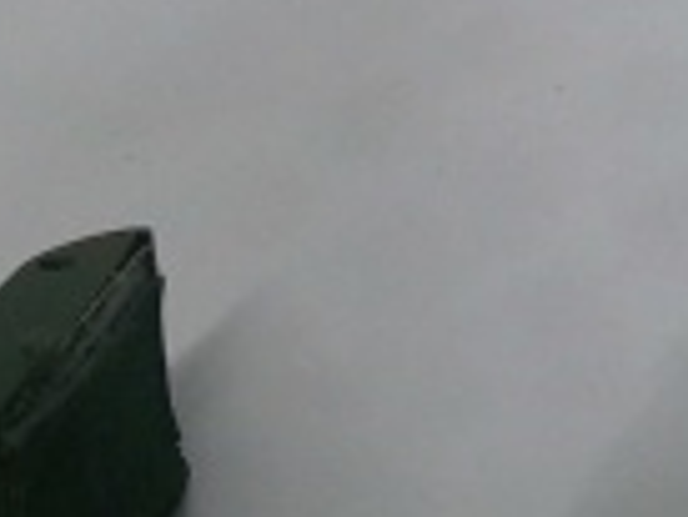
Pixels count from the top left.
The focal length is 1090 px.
Is the camera more than 8 cm away from point (444, 308)?
Options: No | Yes
Answer: Yes
Estimate how far from the lens point (283, 363) is.
Options: 7.4 cm | 11.2 cm | 5.0 cm | 3.3 cm
Answer: 11.2 cm
Give me the range from the camera to point (454, 208).
Options: 11.9 cm | 6.4 cm
Answer: 11.9 cm
Point (509, 338) or point (22, 353), farther from camera?
Options: point (22, 353) | point (509, 338)
Answer: point (509, 338)
From where this photo was taken, how far away is point (384, 454)?
Options: 10.6 cm | 19.2 cm
Answer: 10.6 cm
How far is point (469, 173) from where the picture was taken?
Options: 20.8 cm | 12.1 cm
Answer: 12.1 cm
Distance of point (454, 208) relative to point (22, 353)?
Options: 2.8 cm | 5.7 cm
Answer: 5.7 cm
